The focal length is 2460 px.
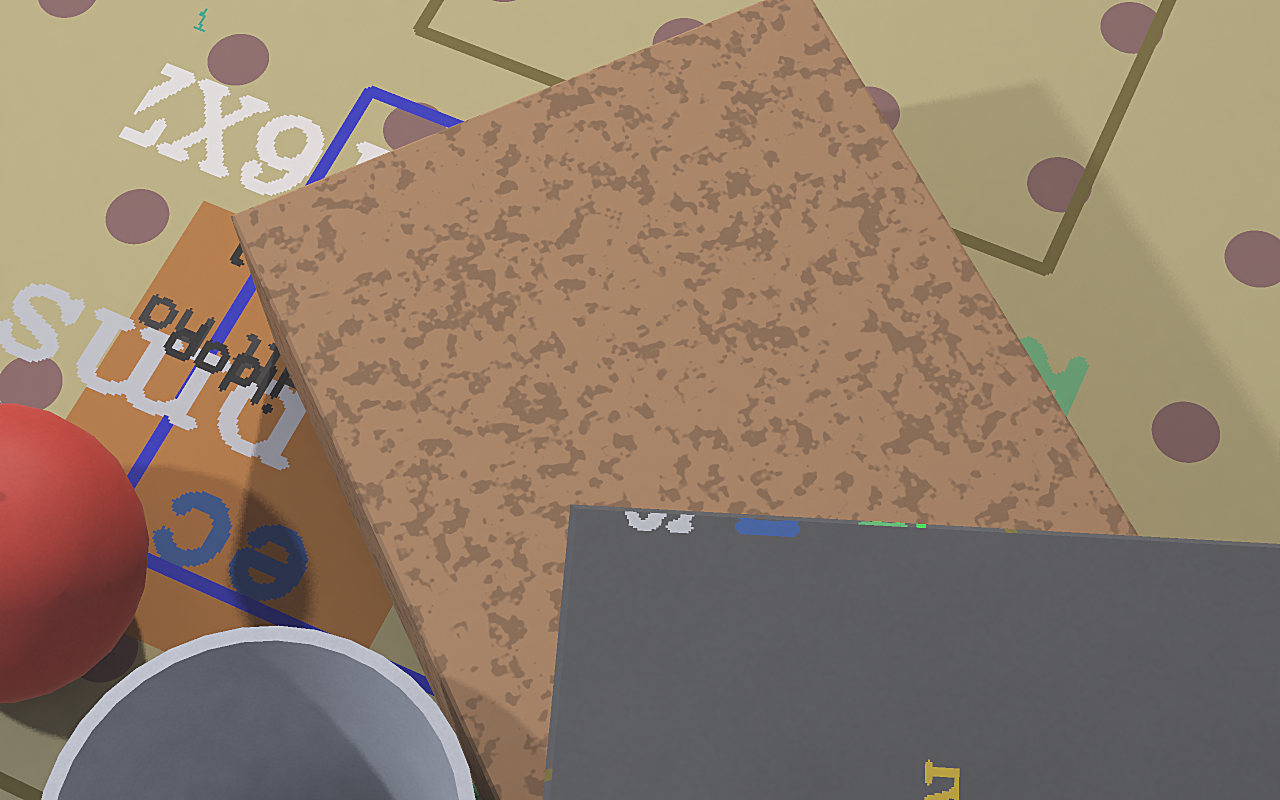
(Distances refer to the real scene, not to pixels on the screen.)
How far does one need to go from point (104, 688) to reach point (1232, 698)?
0.352m

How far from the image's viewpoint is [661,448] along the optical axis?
0.504 metres

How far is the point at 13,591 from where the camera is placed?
1.648 feet

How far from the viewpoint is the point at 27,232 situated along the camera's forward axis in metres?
0.602

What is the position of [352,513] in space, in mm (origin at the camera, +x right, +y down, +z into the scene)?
(-66, 26, 563)

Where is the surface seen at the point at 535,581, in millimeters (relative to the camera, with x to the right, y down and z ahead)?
(-21, 36, 492)

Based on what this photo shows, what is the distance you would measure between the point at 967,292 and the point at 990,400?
0.026 meters

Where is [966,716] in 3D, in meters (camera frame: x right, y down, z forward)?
(0.033, 0.032, 0.247)

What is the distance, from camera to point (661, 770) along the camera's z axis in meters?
0.246

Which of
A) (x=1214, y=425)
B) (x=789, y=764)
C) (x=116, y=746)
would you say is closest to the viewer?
(x=789, y=764)

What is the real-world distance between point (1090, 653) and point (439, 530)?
26.2 centimetres

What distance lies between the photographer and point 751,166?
53.3 cm

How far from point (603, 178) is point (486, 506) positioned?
0.081 meters

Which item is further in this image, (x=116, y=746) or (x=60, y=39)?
(x=60, y=39)

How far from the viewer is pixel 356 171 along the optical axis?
1.757ft

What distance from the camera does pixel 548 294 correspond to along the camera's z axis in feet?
1.708

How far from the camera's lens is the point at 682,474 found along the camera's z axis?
0.501 meters

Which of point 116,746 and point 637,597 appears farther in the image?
point 116,746

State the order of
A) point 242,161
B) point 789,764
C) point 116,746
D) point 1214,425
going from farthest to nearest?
point 242,161
point 1214,425
point 116,746
point 789,764

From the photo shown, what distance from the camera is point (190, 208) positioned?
60.3cm

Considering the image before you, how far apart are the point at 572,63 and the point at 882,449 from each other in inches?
6.47

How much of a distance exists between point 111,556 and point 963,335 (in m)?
0.185

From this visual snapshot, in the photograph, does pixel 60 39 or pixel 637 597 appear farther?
pixel 60 39
